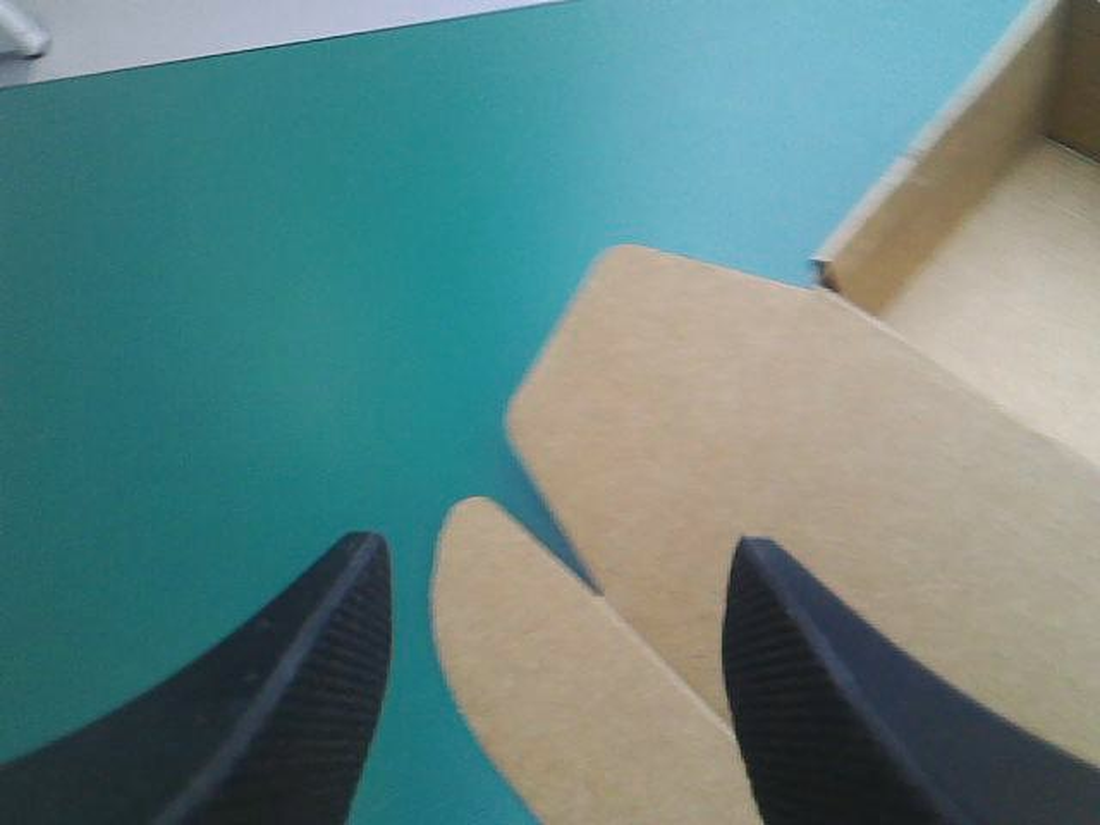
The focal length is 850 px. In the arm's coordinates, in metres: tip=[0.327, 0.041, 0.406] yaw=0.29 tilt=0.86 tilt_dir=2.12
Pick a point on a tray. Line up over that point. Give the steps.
Tray: pixel (999, 274)
Where the gripper would land: (737, 731)
Error right in the image ≈ 0.146 m
Error up in the image ≈ 0.210 m
Image right, in the arm's axes = (cos(yaw), sin(yaw)) = (cos(0.29), sin(0.29)) = (0.958, 0.286)
Image up, in the arm's axes = (-sin(yaw), cos(yaw)) = (-0.286, 0.958)
Move = error right × image right + error up × image up = 0.146 × (0.958, 0.286) + 0.210 × (-0.286, 0.958) = (0.080, 0.243) m
Goal = tip + move = (0.327, 0.041) + (0.080, 0.243) = (0.407, 0.284) m
Length of the move = √(0.080² + 0.243²) = 0.256 m
Lined up already (within 0.02 m)? 0.256 ≥ 0.02, so no
